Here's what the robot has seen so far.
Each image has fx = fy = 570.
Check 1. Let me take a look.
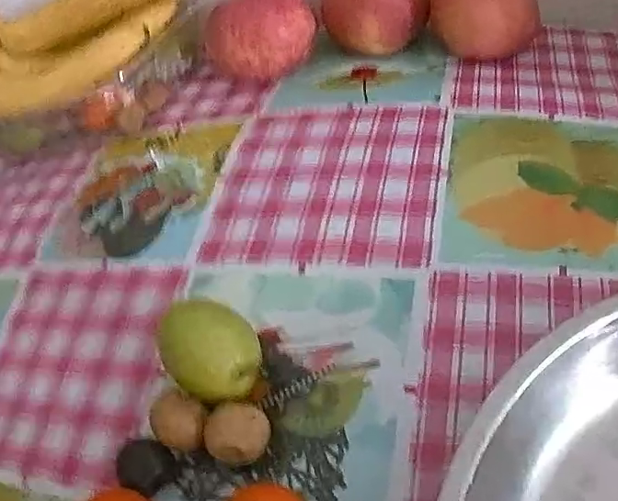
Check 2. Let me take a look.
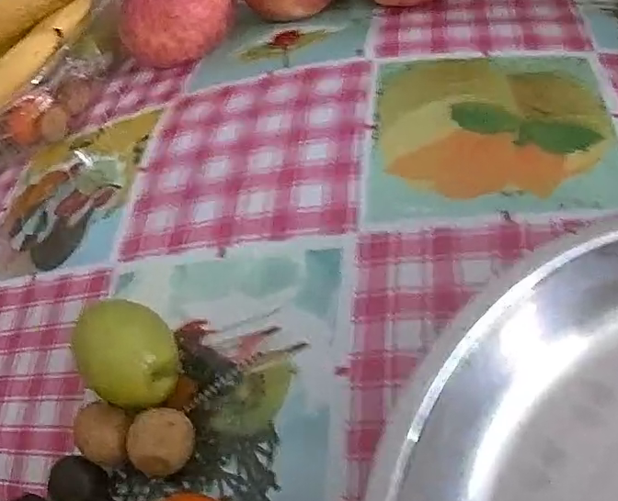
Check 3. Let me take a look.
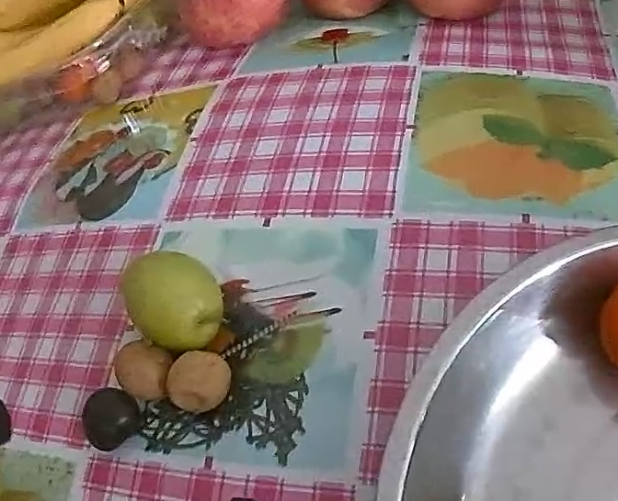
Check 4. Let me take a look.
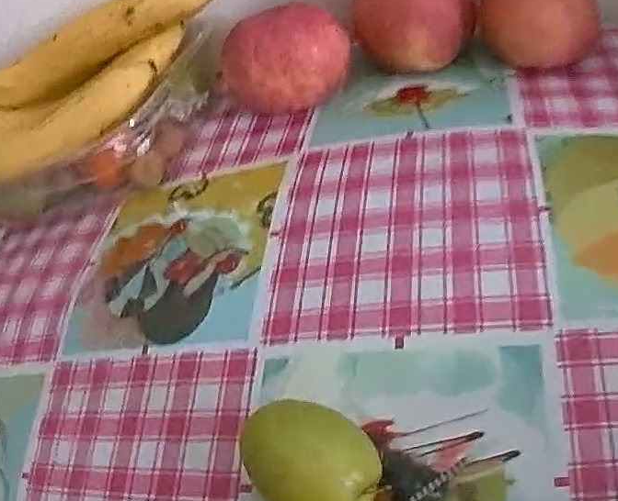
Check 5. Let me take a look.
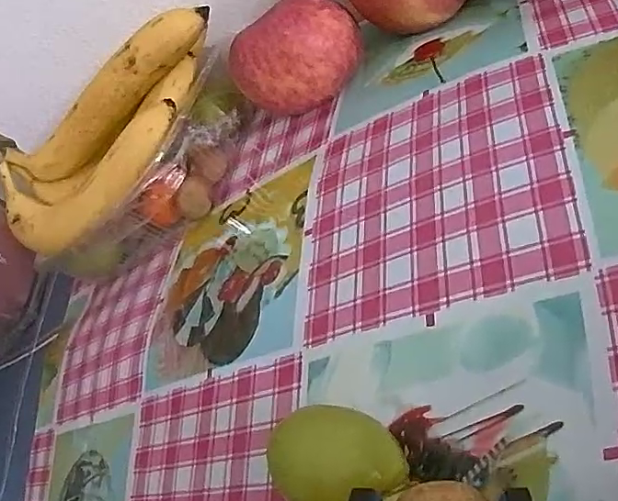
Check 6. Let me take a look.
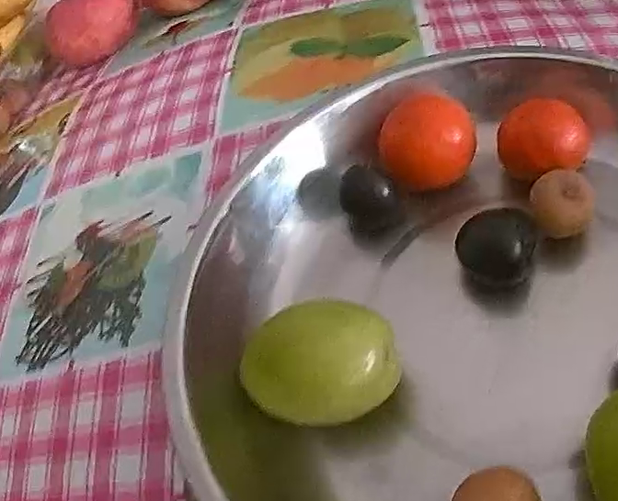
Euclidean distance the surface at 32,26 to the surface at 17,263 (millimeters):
261
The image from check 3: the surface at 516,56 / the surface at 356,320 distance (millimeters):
208
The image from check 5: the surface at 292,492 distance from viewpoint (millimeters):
166
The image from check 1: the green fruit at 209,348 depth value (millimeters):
220
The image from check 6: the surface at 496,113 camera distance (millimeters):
233
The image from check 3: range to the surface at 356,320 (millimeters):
235
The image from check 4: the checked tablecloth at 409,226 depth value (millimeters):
256
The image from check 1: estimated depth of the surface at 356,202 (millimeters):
292
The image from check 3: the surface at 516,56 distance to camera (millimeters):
325
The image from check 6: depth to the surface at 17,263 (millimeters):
305
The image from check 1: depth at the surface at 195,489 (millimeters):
217
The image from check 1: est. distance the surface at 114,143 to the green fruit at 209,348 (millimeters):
241
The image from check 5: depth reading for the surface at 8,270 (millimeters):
518
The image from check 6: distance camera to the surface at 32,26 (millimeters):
439
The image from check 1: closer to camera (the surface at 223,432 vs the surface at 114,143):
surface at 223,432
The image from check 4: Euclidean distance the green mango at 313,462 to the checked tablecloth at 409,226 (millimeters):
126
